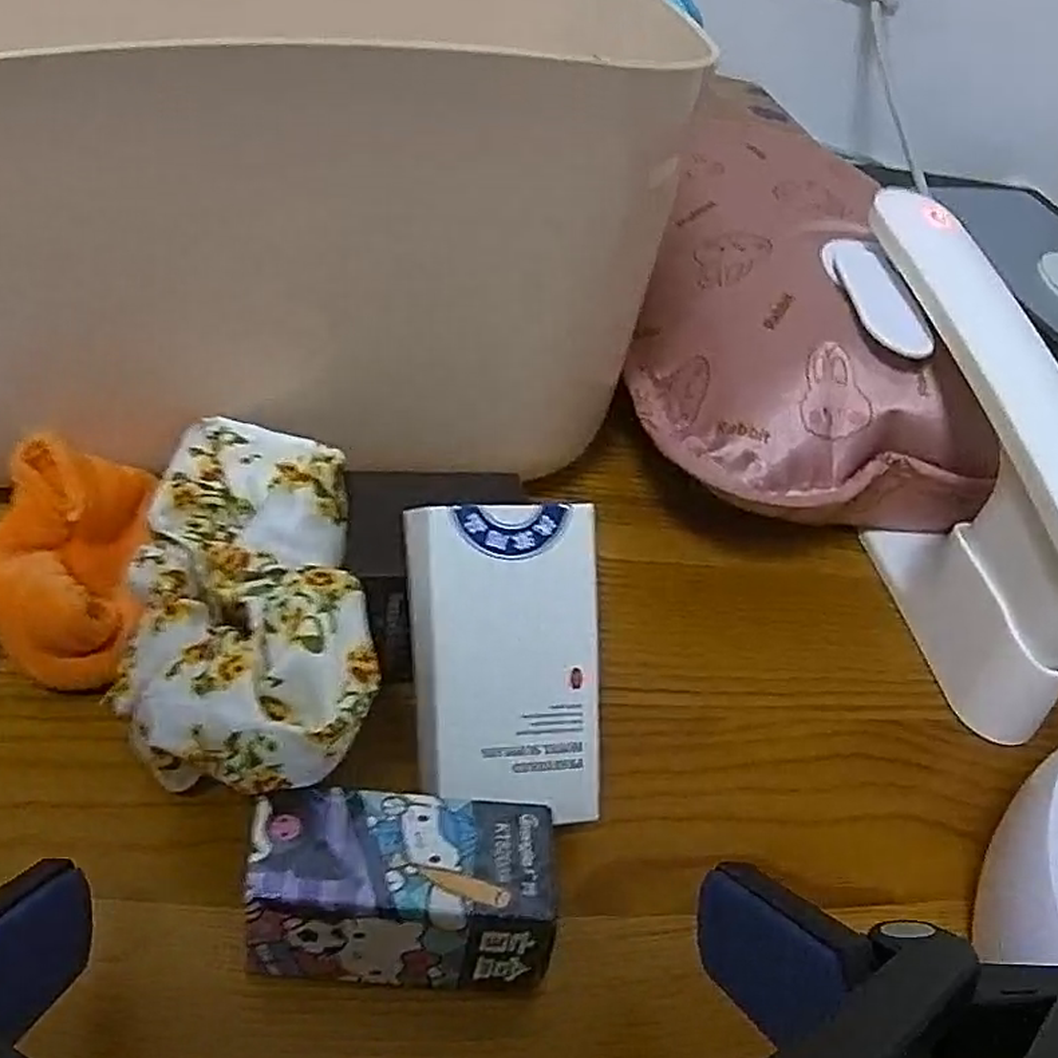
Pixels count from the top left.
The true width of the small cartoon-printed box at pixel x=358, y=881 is 3.3 cm.
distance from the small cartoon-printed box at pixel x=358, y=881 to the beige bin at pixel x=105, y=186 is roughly 13.6 cm
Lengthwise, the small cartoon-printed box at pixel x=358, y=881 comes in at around 4.9 cm.
